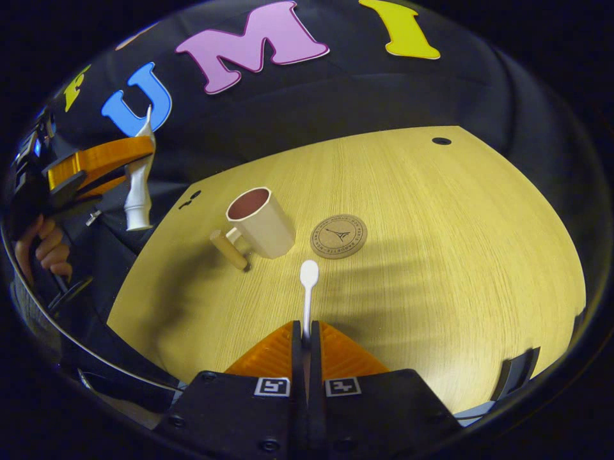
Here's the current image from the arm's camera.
Question: Can you tell me which is farther away, point <466, 260> or point <164, 336>?
Answer: point <164, 336>

Question: please estimate depth for point <151, 338>
In mm, please.
Answer: 285

Question: How far is the cup at <261, 222> to point <164, 336>? In mm, please.
Answer: 337

Question: How far is the cup at <261, 222> from where the picture was taken? In mm, please.
Answer: 279

Question: How far does the camera sit from point <279, 342>? In mm, please.
Answer: 105

